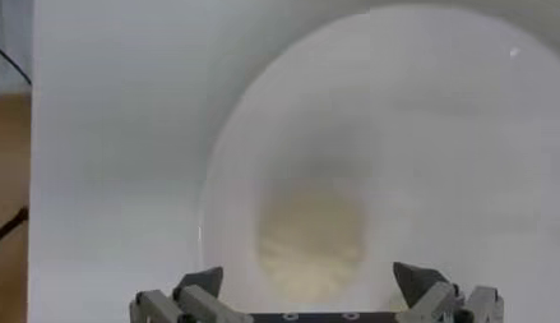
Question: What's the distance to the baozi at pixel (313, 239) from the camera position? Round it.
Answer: 12 inches

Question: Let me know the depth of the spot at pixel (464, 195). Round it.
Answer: 12 inches

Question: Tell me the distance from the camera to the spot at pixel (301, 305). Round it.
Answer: 12 inches

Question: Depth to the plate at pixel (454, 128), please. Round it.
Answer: 12 inches

